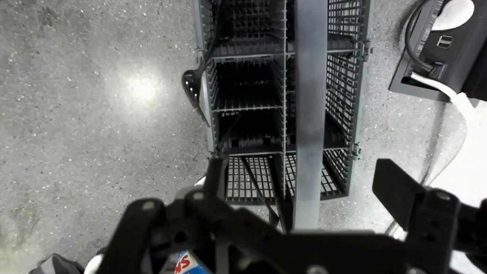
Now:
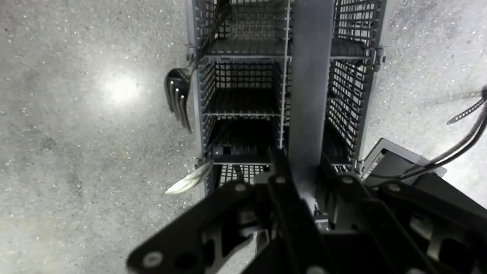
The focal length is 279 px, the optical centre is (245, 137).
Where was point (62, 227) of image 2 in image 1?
[92, 138]
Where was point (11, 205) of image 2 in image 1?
[30, 118]
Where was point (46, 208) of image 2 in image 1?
[69, 113]
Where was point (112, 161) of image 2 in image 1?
[127, 24]
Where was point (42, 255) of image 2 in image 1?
[81, 181]
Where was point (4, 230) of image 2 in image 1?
[32, 155]
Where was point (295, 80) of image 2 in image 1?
moved
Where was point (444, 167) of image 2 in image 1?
out of view
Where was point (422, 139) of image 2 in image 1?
out of view
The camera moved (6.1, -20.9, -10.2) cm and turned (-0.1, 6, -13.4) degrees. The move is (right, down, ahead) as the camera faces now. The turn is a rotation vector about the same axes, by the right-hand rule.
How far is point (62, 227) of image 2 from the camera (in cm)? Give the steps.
Same point in image 1: (92, 138)
Lens distortion: small
Corrected for the turn = (92, 138) rotated by (0.1, -6, 13.4) degrees = (56, 96)
Shift in y = 96 - 227 = -131 px
Pixels from centre = 96 - 137 = -41 px
Depth = (focal length * move down - pixels from centre * move ahead) / shift = (279 * (-20.9) - (-41) * (-10.2)) / (-131) = (-5831.1 - 418.2) / (-131) = -6249.3 / (-131) = 47.7 cm
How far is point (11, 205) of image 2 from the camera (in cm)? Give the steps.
Same point in image 1: (30, 118)
Lens distortion: small
Corrected for the turn = (30, 118) rotated by (0.1, -6, 13.4) degrees = (-9, 58)
Shift in y = 58 - 205 = -147 px
Pixels from centre = 58 - 137 = -79 px
Depth = (focal length * move down - pixels from centre * move ahead) / shift = (279 * (-20.9) - (-79) * (-10.2)) / (-147) = (-5831.1 - 805.8) / (-147) = -6636.9 / (-147) = 45.1 cm
